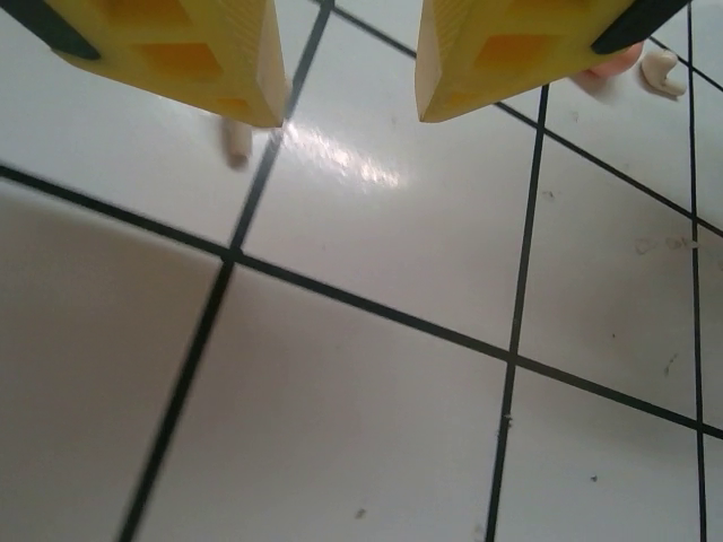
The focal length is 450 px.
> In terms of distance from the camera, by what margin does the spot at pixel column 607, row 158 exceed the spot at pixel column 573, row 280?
2.8 centimetres
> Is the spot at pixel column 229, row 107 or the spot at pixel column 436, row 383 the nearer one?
The spot at pixel column 229, row 107
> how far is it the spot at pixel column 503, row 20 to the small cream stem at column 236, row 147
9.4 centimetres
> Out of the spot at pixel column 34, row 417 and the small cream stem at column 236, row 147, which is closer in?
The spot at pixel column 34, row 417
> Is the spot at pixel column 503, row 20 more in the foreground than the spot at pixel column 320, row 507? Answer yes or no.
Yes
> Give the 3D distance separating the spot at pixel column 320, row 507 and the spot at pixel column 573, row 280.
12.5 centimetres
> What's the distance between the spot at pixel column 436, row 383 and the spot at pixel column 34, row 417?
10.5 centimetres
